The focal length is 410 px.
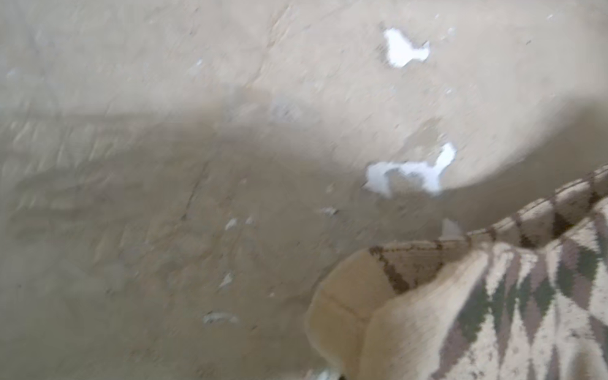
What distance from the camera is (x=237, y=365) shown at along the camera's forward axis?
0.161m

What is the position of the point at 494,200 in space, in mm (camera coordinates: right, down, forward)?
(111, 6, 224)

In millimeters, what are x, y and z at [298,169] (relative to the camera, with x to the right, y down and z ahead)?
(-1, -9, 184)

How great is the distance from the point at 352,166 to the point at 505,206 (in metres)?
0.102

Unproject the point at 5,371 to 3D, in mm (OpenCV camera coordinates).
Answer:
(-84, 49, 139)

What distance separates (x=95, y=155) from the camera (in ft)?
0.519

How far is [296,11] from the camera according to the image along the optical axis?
0.199 meters

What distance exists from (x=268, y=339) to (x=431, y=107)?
13.9cm

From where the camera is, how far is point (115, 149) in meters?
0.161

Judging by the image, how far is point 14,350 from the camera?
14.1cm

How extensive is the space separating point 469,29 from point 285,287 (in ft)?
0.616

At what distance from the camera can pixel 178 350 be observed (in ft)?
0.510

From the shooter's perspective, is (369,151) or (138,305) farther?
(369,151)

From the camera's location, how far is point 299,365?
0.553 feet

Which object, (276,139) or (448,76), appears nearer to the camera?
(276,139)

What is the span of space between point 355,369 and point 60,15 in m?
0.154

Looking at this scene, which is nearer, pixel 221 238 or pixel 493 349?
pixel 493 349

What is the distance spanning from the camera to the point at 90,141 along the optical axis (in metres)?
0.159

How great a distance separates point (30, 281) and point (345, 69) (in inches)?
5.70

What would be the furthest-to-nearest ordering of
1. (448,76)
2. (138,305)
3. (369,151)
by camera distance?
(448,76)
(369,151)
(138,305)

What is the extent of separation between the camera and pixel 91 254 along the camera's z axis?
0.499 ft

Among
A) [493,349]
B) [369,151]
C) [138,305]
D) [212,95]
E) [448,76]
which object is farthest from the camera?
[448,76]
